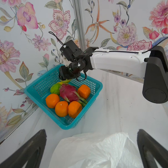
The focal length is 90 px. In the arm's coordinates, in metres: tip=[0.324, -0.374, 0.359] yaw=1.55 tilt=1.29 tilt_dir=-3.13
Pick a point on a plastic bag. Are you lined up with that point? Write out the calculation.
Plastic bag: at (96, 151)
Going straight down, the gripper lands at: (97, 159)
Gap right in the image ≈ 0.001 m
Gap up in the image ≈ 0.010 m
Image right, in the arm's axes = (cos(yaw), sin(yaw)) = (cos(1.55), sin(1.55)) = (0.021, 1.000)
Image up, in the arm's axes = (-sin(yaw), cos(yaw)) = (-1.000, 0.021)
Move = gap right * image right + gap up * image up = 0.001 * (0.021, 1.000) + 0.010 * (-1.000, 0.021) = (-0.010, 0.001) m
Goal = tip + move = (0.324, -0.374) + (-0.010, 0.001) = (0.314, -0.373) m
Distance to move = sqrt((-0.010)^2 + 0.001^2) = 0.010 m
Lined up (within 0.02 m)? 0.010 < 0.02, so yes
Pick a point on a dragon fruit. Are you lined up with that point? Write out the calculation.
Dragon fruit: at (69, 93)
Going straight down, the gripper lands at: (97, 159)
Gap right in the image ≈ -0.136 m
Gap up in the image ≈ 0.284 m
Image right, in the arm's axes = (cos(yaw), sin(yaw)) = (cos(1.55), sin(1.55)) = (0.021, 1.000)
Image up, in the arm's axes = (-sin(yaw), cos(yaw)) = (-1.000, 0.021)
Move = gap right * image right + gap up * image up = -0.136 * (0.021, 1.000) + 0.284 * (-1.000, 0.021) = (-0.287, -0.130) m
Goal = tip + move = (0.324, -0.374) + (-0.287, -0.130) = (0.037, -0.504) m
Distance to move = sqrt((-0.287)^2 + (-0.130)^2) = 0.315 m
Lined up (within 0.02 m)? 0.315 >= 0.02, so no
